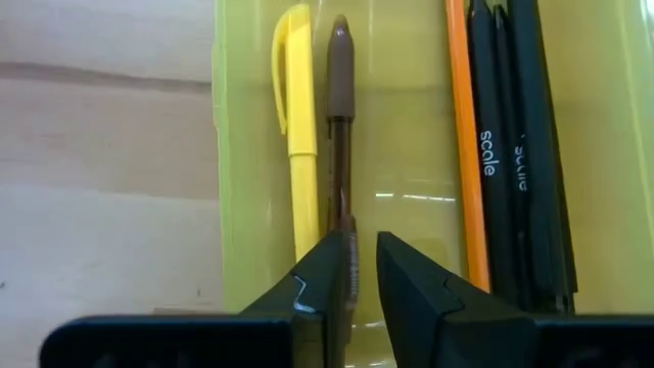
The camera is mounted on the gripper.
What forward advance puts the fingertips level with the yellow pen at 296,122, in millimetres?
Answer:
approximately 33 mm
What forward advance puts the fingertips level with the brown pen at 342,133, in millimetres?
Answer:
approximately 34 mm
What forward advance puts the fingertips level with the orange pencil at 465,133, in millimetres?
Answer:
approximately 40 mm
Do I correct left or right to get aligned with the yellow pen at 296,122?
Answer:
left
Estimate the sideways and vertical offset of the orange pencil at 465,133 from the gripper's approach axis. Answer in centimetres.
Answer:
right 4.6 cm, then up 3.0 cm
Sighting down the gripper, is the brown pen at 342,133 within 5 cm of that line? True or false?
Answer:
true
